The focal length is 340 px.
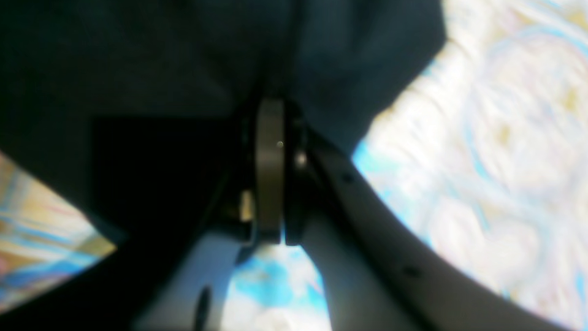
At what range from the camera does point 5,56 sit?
0.359 feet

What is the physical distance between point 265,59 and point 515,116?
0.446 ft

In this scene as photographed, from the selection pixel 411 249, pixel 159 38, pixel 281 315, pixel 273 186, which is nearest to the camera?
pixel 411 249

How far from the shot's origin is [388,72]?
0.483ft

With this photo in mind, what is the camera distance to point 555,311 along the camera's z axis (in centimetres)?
21.2

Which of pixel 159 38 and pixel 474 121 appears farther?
pixel 474 121

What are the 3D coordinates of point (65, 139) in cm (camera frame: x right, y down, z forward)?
(-8.4, -1.0, 11.9)

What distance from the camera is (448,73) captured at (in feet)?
0.545

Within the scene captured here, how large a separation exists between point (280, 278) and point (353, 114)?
0.279 ft

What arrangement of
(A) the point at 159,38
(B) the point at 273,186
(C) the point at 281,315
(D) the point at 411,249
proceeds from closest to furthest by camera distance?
(D) the point at 411,249, (B) the point at 273,186, (A) the point at 159,38, (C) the point at 281,315

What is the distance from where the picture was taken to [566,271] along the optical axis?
0.208 metres

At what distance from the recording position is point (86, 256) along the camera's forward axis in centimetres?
13.9

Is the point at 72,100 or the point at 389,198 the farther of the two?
the point at 389,198

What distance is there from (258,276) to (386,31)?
125 millimetres

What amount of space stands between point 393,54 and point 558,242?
15.3 cm

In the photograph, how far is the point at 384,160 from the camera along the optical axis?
16.7 centimetres

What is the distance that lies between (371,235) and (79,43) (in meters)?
0.119

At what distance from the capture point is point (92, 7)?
0.114 metres

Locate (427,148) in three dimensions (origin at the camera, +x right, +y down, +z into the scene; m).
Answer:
(0.066, -0.009, 0.171)

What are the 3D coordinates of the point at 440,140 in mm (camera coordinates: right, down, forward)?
(73, -13, 172)

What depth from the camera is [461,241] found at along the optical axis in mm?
187

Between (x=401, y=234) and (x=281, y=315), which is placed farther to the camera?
(x=281, y=315)
